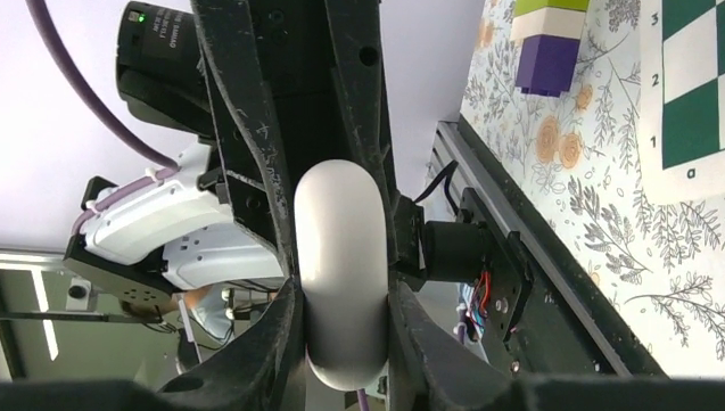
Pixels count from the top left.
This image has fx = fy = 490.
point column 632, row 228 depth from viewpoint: 12 inches.
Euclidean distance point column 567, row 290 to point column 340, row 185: 12 inches.
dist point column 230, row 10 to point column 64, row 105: 27 inches.
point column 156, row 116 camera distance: 12 inches.
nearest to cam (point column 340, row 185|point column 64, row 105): Point column 340, row 185.
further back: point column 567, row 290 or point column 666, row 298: Point column 567, row 290.
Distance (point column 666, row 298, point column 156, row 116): 12 inches.
